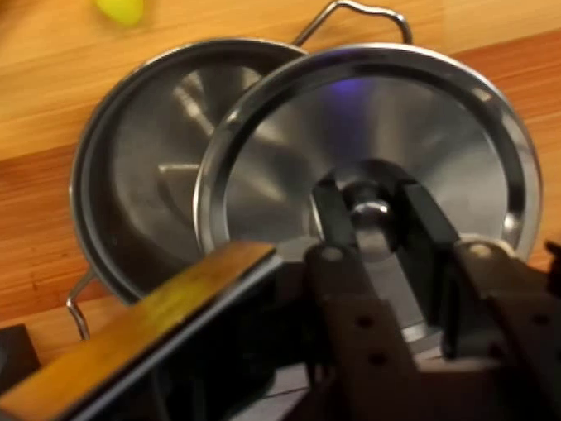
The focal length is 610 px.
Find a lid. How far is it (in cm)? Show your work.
Pixel: (376, 110)
Edge pixels: (206, 151), (534, 151)
Size in pixels = 534 − 206 = 328 px
Actual size ≈ 9.4 cm
Distance from the camera = focal length × actual size ÷ size in pixels = 610 × 9.4 ÷ 328 = 17.5 cm
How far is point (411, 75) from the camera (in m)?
0.171
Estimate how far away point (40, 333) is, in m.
0.234
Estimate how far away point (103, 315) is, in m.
0.233
